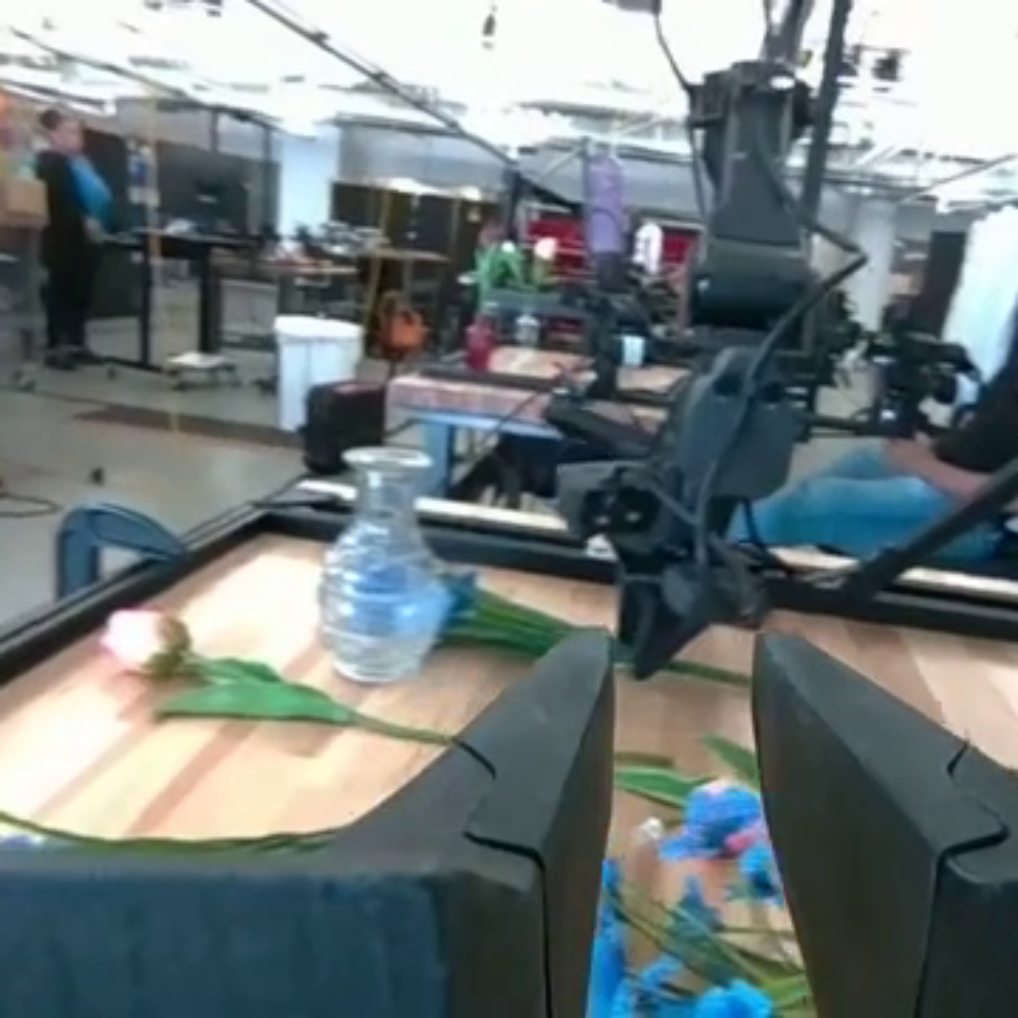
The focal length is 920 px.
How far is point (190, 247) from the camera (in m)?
5.186
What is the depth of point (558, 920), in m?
0.065
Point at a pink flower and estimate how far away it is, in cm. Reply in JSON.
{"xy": [145, 637], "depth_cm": 51.4}
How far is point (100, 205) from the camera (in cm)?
480.9
